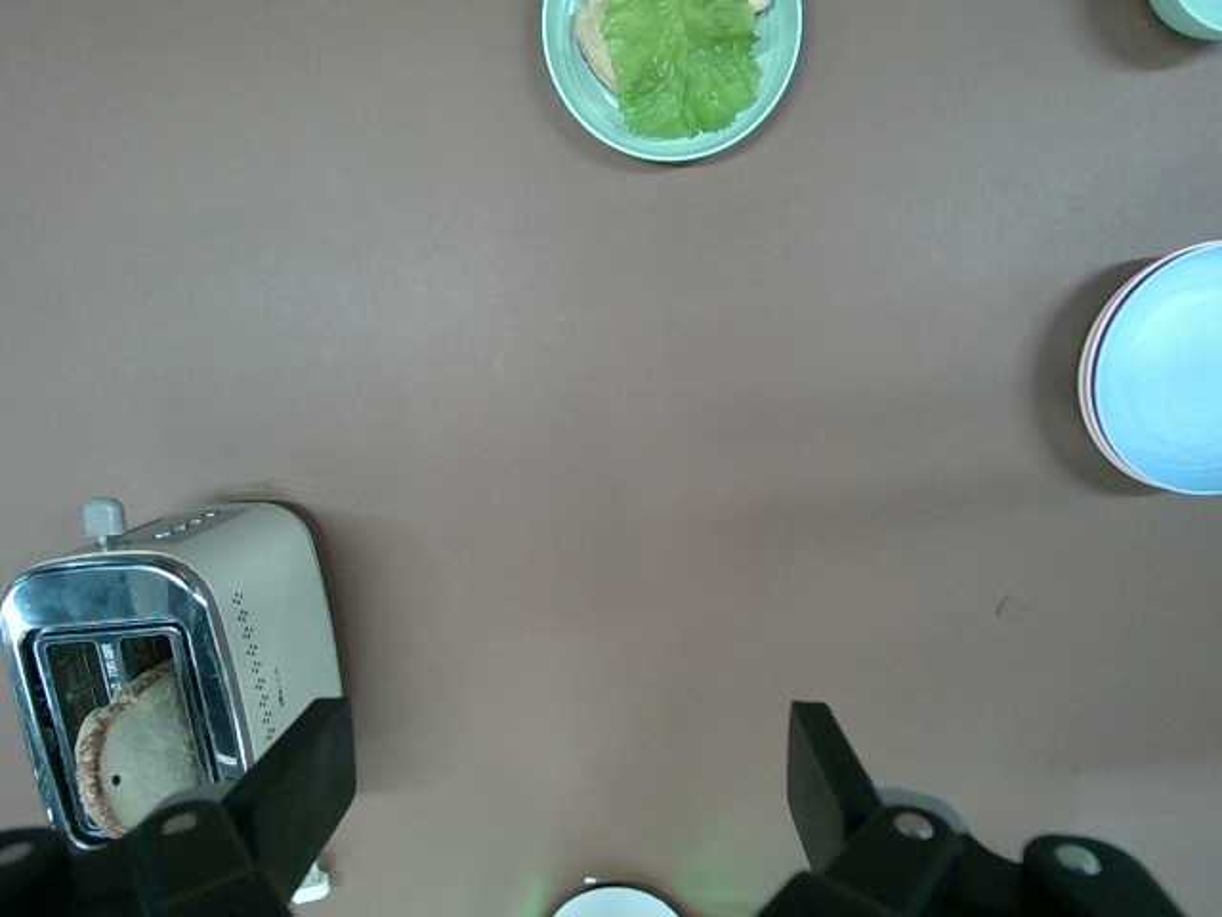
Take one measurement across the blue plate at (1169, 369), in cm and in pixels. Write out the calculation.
Actual size ≈ 17.8 cm
Opposite edges: (1149, 264), (1149, 486)
Apparent size = 486 − 264 = 222 px
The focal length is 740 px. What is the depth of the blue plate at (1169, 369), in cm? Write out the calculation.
Depth = focal length × actual size ÷ apparent size = 740 × 17.8 ÷ 222 = 59.3 cm
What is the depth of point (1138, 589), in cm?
65.8
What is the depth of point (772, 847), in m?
0.711
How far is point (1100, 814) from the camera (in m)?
0.698
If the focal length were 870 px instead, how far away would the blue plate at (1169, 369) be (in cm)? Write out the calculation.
Depth = focal length × actual size ÷ apparent size = 870 × 17.8 ÷ 222 = 69.8 cm
